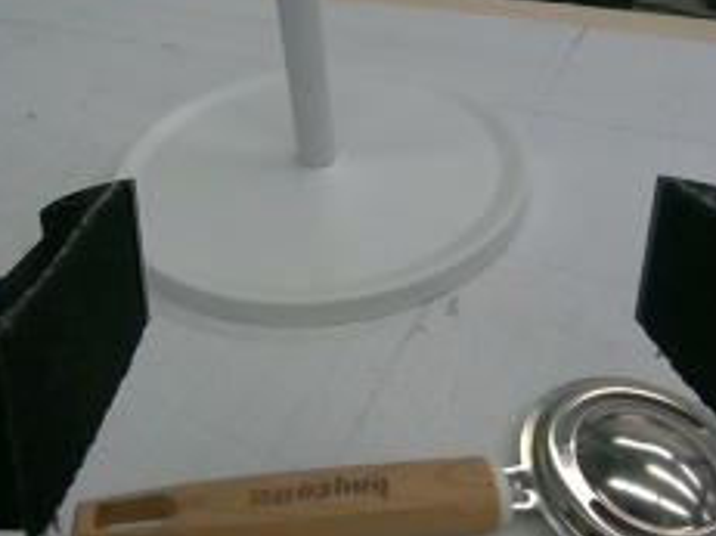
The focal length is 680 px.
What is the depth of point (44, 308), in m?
0.070
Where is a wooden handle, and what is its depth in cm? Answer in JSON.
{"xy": [351, 506], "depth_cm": 18.4}
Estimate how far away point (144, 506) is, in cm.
18.8
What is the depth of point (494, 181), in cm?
31.7
